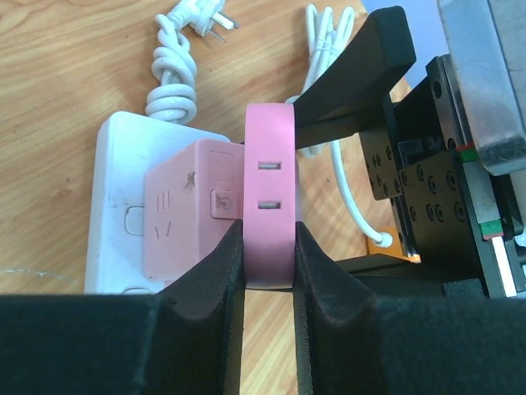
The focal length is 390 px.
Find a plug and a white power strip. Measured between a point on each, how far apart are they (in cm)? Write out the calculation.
Plug: at (198, 11), depth: about 27.7 cm
White power strip: at (140, 140), depth: about 21.2 cm
Difference across the image: about 10.0 cm
Depth difference = 27.7 - 21.2 = 6.5 cm
Distance = sqrt(difference across the image^2 + depth difference^2) = sqrt(10.0^2 + 6.5^2) = 11.9 cm
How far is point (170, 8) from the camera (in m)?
0.289
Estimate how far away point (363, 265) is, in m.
0.176
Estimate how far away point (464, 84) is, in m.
0.075
